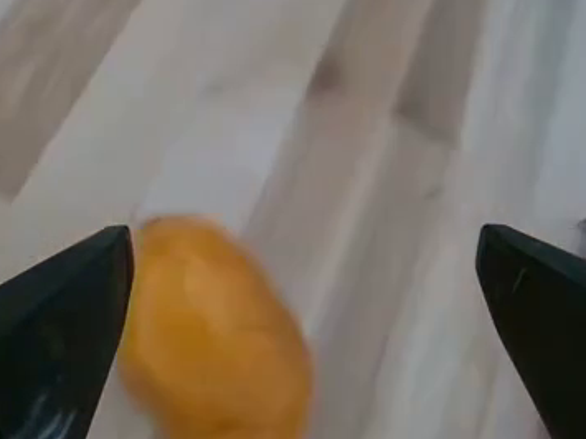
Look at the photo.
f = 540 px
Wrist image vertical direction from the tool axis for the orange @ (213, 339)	Down
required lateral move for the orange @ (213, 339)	Left
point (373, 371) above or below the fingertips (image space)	Below
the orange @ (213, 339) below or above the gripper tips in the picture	Below
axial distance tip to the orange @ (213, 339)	0.03 m
